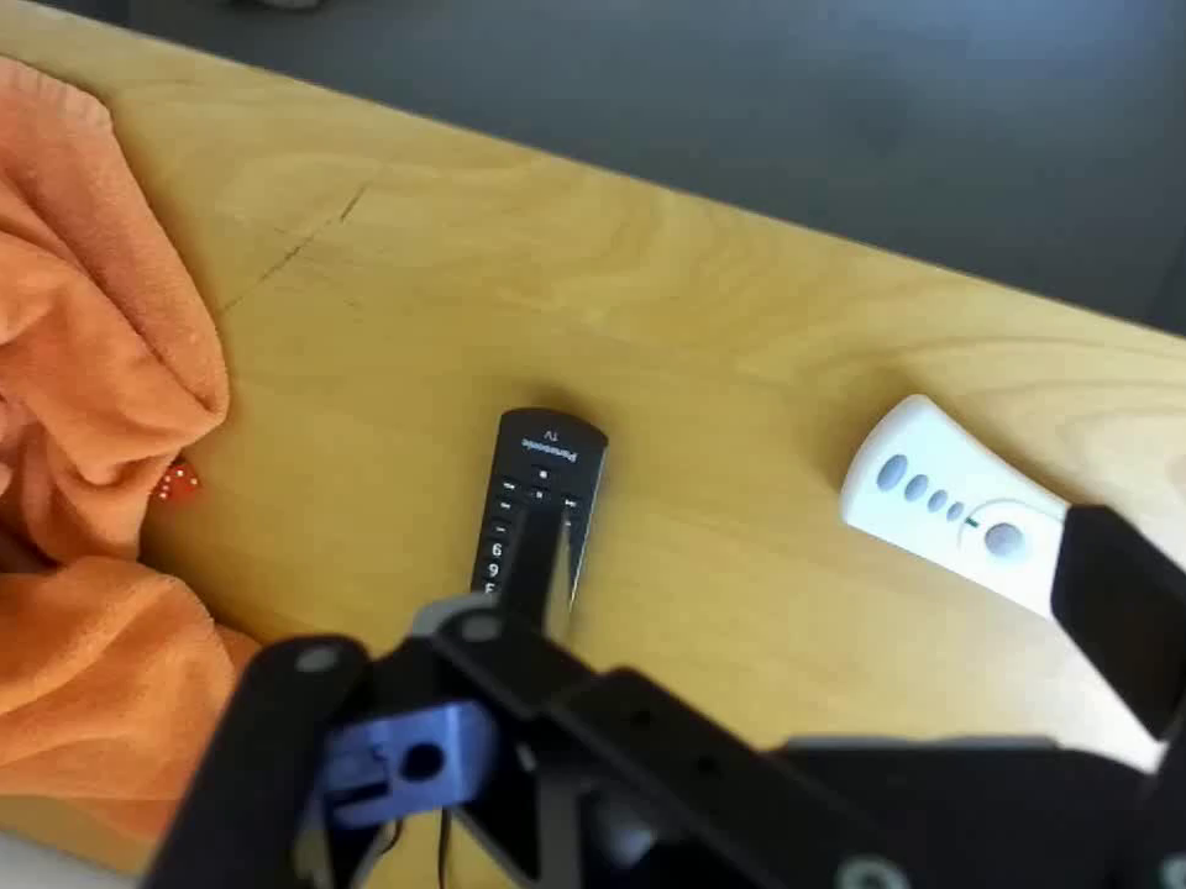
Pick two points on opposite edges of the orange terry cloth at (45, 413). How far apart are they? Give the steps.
Physical size ≈ 34.3 cm
Endpoints: (45, 77), (45, 794)
Size in pixels = 794 - 77 = 717 px
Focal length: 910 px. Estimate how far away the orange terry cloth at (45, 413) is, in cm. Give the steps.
Distance = focal length · physical size / size in pixels = 910 · 34.3 / 717 = 43.5 cm
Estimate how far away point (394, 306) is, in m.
0.42
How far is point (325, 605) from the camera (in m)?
0.48
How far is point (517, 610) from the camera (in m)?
0.12
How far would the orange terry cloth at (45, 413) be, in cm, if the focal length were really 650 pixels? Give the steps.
Distance = focal length · physical size / size in pixels = 650 · 34.3 / 717 = 31.1 cm
